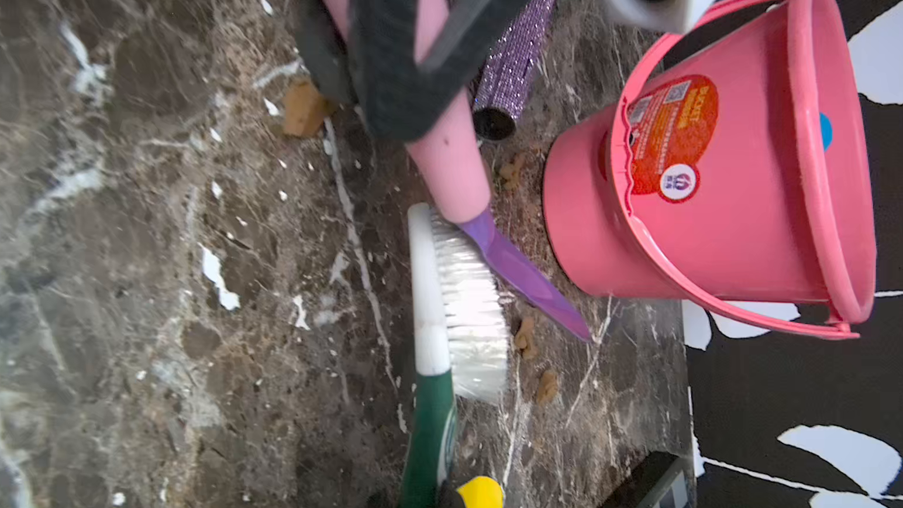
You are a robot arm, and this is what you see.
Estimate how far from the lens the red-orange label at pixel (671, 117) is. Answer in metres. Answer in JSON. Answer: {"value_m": 0.261}
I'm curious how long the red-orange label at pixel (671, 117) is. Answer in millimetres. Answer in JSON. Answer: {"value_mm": 79}
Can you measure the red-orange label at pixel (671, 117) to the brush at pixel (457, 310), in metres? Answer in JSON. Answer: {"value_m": 0.238}
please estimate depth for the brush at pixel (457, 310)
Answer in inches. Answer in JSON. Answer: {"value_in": 4.9}
